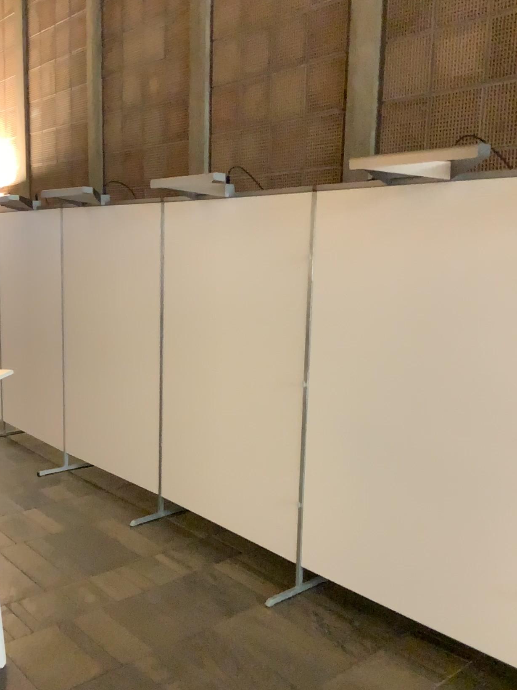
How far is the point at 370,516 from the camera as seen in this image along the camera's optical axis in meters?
2.92

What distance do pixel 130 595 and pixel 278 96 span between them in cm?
262

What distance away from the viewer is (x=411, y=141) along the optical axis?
2950mm

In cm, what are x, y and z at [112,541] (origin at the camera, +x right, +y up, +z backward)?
(-83, -111, -377)

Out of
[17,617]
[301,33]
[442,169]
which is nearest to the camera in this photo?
[442,169]

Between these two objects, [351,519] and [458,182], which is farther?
[351,519]

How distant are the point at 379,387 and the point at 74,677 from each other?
1.67 m

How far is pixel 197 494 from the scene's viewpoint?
387 cm

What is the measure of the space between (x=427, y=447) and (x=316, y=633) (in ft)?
3.20

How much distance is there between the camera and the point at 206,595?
3.20 meters

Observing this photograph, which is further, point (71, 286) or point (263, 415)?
point (71, 286)

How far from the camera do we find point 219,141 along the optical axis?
12.8 ft

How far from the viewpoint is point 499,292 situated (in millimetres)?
2422

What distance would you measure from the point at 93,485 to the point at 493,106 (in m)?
3.50

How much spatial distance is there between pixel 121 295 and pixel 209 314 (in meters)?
0.93

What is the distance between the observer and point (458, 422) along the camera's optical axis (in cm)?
257

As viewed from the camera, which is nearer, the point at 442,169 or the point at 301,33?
the point at 442,169

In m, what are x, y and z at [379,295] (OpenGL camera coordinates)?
(0.51, 0.21, -2.81)

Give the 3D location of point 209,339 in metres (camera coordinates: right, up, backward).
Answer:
(-0.27, 0.03, -3.67)

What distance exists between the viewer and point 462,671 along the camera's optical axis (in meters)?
2.62

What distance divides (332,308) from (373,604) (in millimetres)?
1359

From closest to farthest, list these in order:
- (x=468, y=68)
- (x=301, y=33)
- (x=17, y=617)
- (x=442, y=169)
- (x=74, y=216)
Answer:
(x=442, y=169)
(x=468, y=68)
(x=17, y=617)
(x=301, y=33)
(x=74, y=216)

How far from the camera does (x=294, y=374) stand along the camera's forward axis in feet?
10.5
